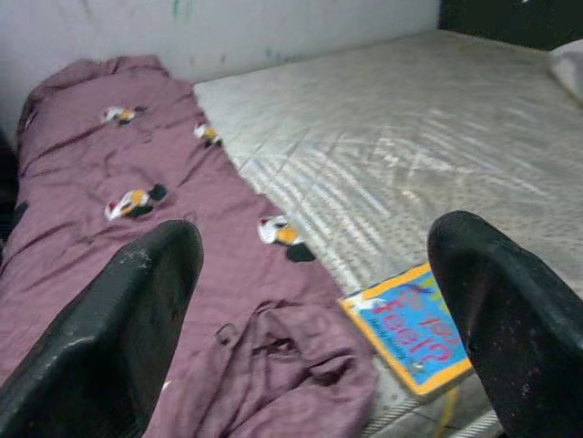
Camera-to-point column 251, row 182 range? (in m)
0.796
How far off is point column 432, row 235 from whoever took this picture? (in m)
0.100
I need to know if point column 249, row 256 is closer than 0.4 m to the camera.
No
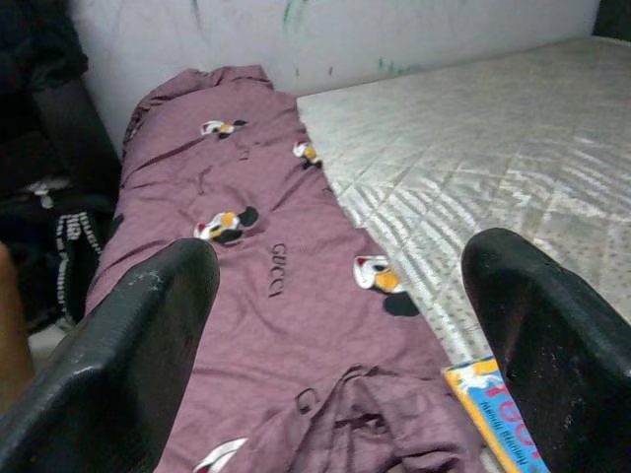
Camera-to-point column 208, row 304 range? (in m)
0.102
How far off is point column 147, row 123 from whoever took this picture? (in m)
1.134
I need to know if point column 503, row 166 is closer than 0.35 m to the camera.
No
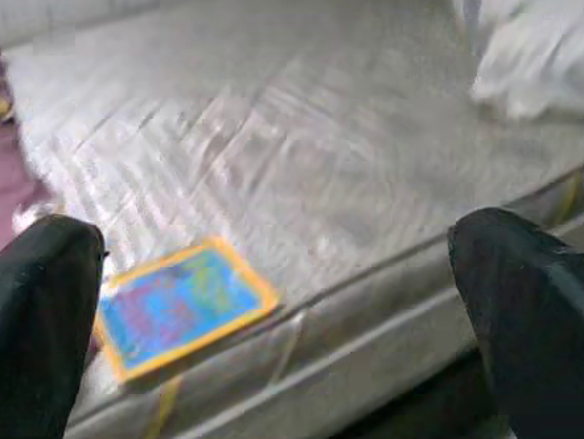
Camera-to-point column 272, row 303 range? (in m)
0.577
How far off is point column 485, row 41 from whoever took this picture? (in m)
0.982
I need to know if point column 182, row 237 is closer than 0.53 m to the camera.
No
